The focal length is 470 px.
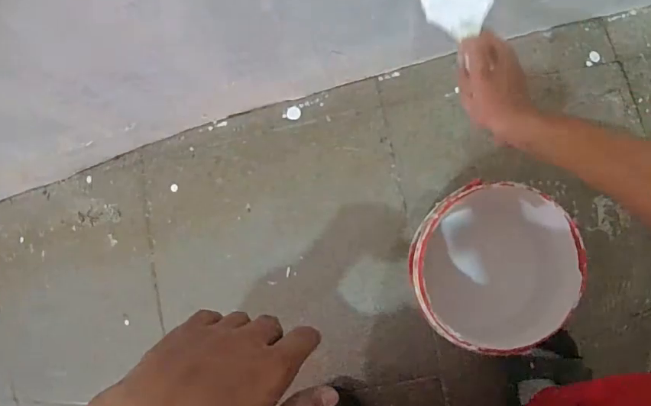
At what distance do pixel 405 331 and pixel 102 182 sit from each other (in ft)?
1.77

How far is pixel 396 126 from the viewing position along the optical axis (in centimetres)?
66.8

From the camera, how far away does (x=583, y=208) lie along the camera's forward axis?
60.6 centimetres

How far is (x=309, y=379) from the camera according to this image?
634 mm

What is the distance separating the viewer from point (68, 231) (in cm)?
72.6

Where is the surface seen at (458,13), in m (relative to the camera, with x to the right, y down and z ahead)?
(0.135, -0.194, 0.441)

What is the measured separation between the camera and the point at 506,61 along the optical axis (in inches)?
16.19

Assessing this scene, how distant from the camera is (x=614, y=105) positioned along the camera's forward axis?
2.012 feet

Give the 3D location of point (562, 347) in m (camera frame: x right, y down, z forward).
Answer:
(0.312, 0.207, 0.560)

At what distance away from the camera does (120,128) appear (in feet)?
2.02

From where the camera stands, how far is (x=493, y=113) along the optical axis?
404 millimetres

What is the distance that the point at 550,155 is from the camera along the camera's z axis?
38.0 centimetres

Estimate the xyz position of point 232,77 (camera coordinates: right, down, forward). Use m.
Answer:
(-0.122, -0.158, 0.582)
